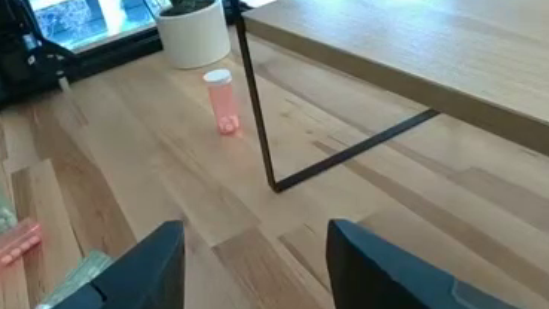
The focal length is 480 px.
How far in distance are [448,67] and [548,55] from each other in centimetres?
3.6

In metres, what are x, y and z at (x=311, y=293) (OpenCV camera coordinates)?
(0.022, 0.086, 0.300)

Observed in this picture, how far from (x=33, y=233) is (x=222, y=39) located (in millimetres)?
392

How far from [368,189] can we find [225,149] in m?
0.15

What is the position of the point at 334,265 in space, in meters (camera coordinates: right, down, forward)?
(0.012, 0.023, 0.102)

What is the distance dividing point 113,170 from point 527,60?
373 mm

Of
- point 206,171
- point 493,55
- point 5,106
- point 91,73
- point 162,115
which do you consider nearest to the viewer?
point 493,55

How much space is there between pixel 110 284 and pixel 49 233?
14.22 inches

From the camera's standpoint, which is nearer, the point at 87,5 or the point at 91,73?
the point at 91,73

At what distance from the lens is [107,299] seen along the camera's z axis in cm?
6.6

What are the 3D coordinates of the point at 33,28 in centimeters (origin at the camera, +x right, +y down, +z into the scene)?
(-34.8, -18.2, 65.8)

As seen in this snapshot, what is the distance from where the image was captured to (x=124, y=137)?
20.45 inches

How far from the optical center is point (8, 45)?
63.7 centimetres

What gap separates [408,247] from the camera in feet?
1.06

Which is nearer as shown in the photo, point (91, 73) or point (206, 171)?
point (206, 171)

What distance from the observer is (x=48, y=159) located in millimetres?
504

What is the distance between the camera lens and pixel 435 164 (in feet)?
1.30

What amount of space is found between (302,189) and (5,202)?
0.26 m

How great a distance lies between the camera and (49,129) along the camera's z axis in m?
0.57

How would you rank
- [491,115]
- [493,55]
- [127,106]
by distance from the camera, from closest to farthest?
[491,115] → [493,55] → [127,106]

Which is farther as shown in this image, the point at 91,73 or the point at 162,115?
the point at 91,73

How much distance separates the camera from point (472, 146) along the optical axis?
1.343ft

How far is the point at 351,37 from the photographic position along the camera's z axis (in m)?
0.25
